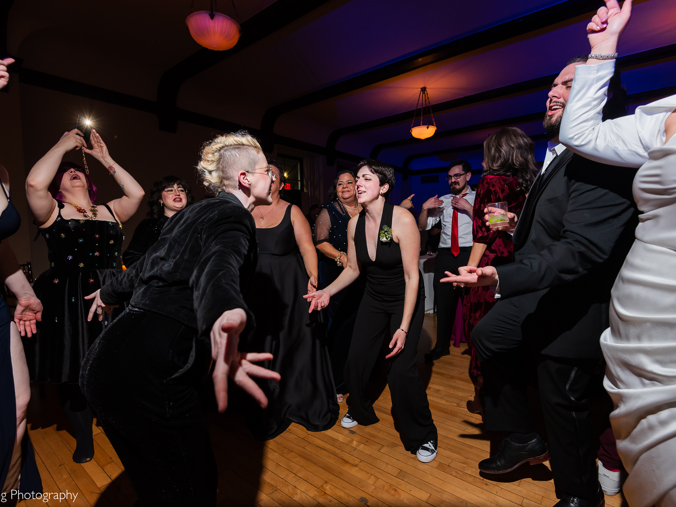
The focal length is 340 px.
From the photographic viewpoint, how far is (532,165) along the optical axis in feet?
7.10

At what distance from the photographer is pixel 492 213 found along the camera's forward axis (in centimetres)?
159

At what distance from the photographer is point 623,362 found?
938 mm

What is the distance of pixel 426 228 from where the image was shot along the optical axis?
4.10 m

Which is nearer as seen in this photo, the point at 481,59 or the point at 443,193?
the point at 481,59

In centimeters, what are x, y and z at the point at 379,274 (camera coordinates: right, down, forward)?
(25, 13, 205)

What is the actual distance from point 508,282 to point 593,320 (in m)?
0.44

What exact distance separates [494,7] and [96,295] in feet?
19.7

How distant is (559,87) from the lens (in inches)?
59.1

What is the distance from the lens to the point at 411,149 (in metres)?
14.2

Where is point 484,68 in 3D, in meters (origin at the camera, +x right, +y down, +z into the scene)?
(2.92, -3.68, 6.70)

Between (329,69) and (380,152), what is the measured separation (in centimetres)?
720

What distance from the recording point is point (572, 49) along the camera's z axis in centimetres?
592

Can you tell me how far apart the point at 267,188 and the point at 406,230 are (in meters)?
0.86

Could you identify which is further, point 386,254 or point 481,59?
point 481,59

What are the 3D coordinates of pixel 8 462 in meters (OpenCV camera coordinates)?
(-1.36, 0.86, 1.38)

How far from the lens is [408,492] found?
5.33 ft

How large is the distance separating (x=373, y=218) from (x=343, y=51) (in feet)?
16.2

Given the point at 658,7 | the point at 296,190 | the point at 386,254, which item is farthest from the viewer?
the point at 296,190

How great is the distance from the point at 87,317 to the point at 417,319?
6.36 ft

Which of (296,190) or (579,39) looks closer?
(579,39)

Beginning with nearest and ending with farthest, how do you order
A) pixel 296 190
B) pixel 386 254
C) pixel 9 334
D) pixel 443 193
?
pixel 9 334 → pixel 386 254 → pixel 296 190 → pixel 443 193

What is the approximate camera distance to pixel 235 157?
4.55 feet
